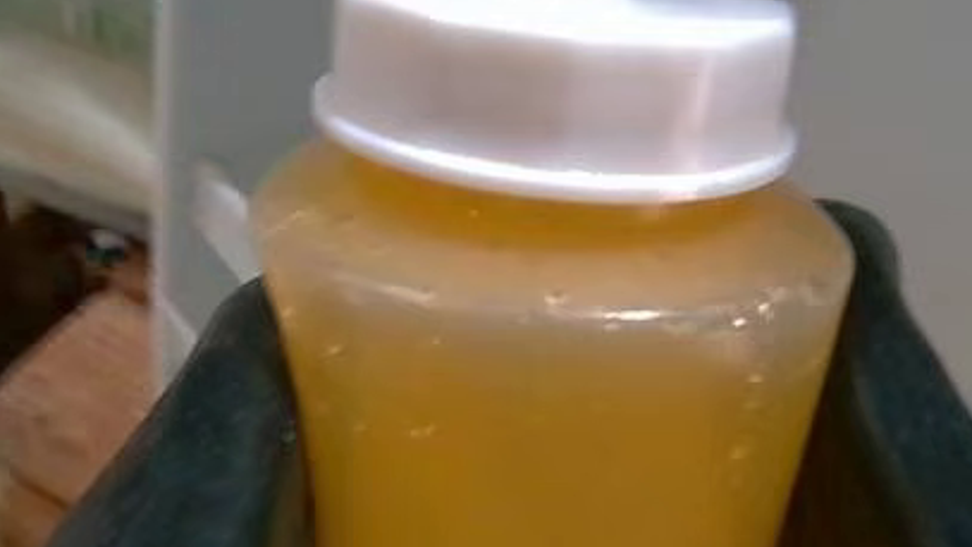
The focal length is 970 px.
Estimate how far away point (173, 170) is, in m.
0.29
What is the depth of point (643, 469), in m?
0.06
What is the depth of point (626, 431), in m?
0.06
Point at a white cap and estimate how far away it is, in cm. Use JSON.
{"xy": [555, 75], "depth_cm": 5.9}
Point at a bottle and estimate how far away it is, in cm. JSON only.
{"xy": [555, 285], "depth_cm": 5.9}
